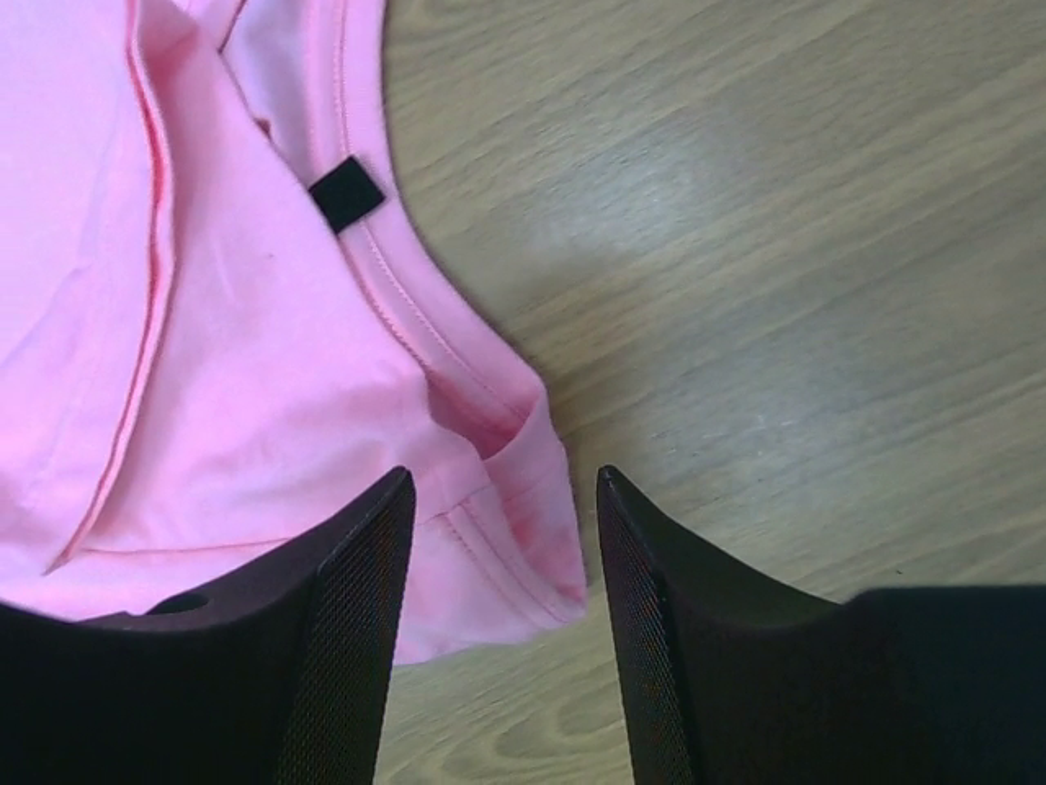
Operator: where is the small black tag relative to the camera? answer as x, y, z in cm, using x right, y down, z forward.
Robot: (-5.2, -5.8, 18.5)
